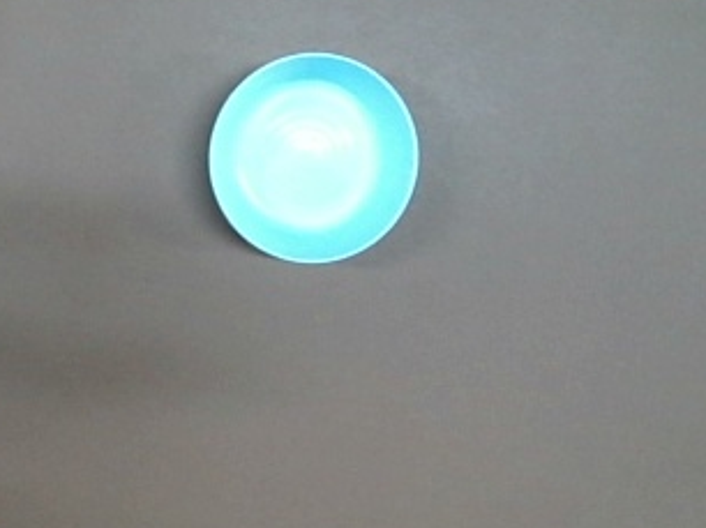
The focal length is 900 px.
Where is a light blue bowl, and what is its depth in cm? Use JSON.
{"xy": [312, 148], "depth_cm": 54.6}
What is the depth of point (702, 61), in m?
0.545
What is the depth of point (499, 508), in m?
0.596
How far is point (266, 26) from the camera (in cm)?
53.7
